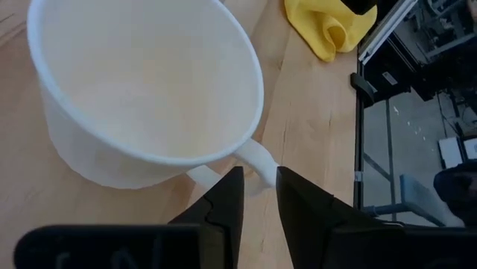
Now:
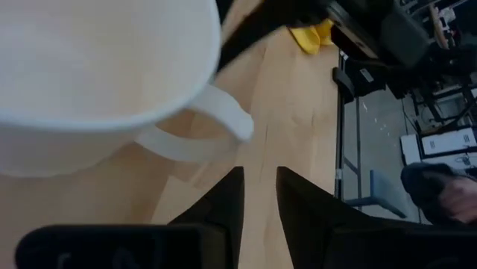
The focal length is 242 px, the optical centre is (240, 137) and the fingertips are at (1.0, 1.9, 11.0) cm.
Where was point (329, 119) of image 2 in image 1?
[346, 124]
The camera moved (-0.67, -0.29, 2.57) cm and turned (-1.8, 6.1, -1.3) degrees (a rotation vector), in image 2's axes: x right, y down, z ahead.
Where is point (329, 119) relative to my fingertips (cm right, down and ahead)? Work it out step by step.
In image 1: (346, 124)
Lens distortion: small, but the point shifts too little to triangulate reliably
Depth ≈ 32.9 cm
Right of the camera = (x − centre x) × depth ÷ focal length = (329 − 240) × 32.9 ÷ 242 = 12.1 cm
Down from the camera = (y − centre y) × depth ÷ focal length = (119 − 137) × 32.9 ÷ 242 = -2.4 cm
Offset = (right, down, depth) − fingertips = (12.1, -2.4, 32.9) − (1.0, 1.9, 11.0) = (11.1, -4.3, 21.9) cm
Would the fingertips close on that exact spot? no
